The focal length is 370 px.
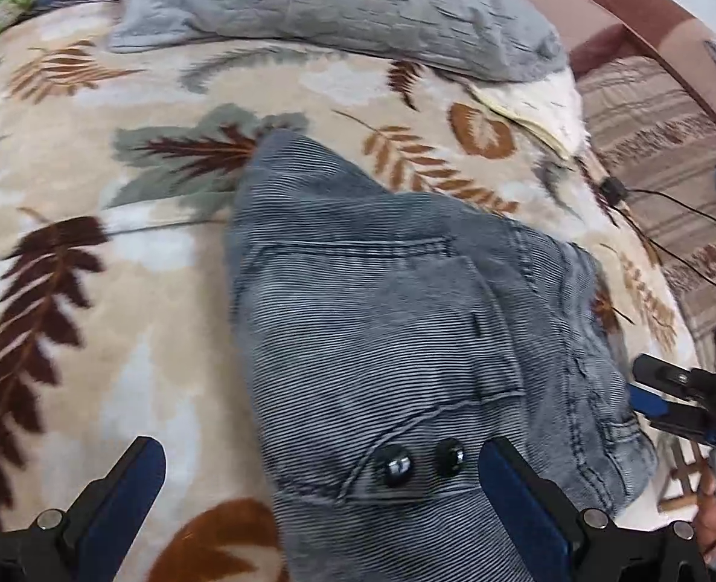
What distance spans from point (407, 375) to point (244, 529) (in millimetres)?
87

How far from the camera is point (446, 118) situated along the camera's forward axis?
1.308 ft

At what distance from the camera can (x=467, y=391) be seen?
12.9 cm

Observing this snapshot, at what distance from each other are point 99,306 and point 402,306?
13.4 cm

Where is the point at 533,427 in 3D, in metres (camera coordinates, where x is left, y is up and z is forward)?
(-0.074, -0.054, 0.134)

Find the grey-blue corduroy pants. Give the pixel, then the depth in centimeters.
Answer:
(398, 353), 12.9 centimeters

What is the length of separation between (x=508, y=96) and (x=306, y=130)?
38.9cm

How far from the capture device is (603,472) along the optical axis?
137 mm

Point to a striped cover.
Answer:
(671, 161)

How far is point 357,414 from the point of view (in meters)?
0.117

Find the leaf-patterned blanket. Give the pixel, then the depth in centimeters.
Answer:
(36, 255), 13.6 centimeters

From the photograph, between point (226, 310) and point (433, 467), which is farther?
point (226, 310)

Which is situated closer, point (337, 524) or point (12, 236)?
point (337, 524)

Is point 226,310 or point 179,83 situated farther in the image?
point 179,83

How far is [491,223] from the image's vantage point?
17.9cm

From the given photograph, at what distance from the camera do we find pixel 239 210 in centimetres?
15.7

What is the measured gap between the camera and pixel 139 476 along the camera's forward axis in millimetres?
78

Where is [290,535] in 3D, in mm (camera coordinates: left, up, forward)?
(22, -84, 106)

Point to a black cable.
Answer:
(691,266)

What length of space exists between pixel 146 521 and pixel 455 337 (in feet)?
0.456

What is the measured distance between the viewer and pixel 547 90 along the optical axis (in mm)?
472
